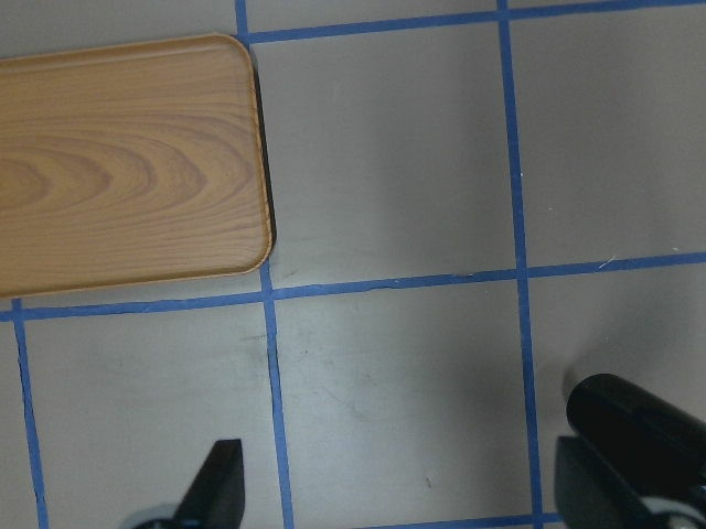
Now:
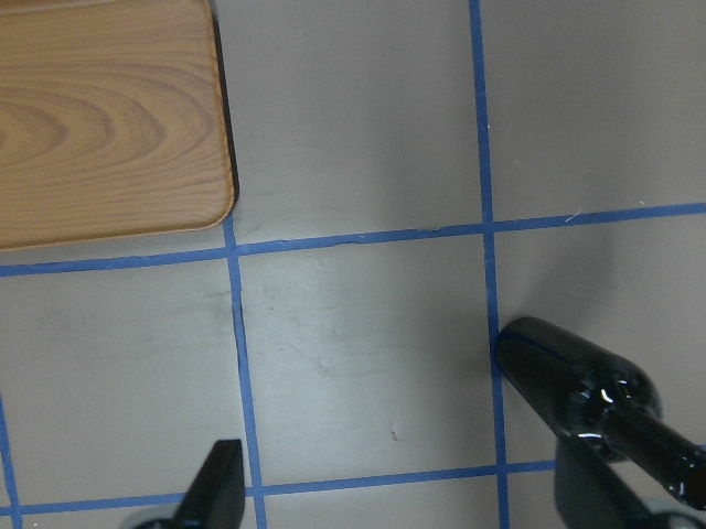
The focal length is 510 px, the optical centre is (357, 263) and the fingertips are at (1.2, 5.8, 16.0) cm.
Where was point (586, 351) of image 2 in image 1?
[650, 405]
